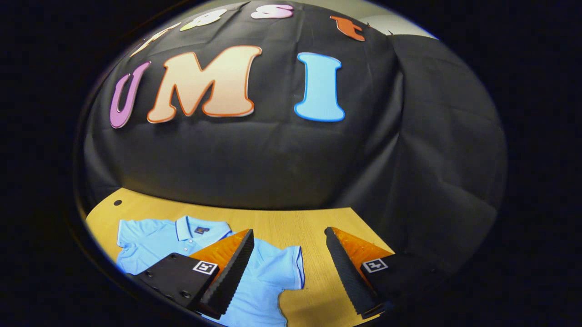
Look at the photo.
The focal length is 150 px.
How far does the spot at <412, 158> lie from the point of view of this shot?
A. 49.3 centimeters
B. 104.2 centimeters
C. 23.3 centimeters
A

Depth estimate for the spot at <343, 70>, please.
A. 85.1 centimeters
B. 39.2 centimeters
B

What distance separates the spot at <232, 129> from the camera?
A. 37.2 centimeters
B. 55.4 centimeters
A

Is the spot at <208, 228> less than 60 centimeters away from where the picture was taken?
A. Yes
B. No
A

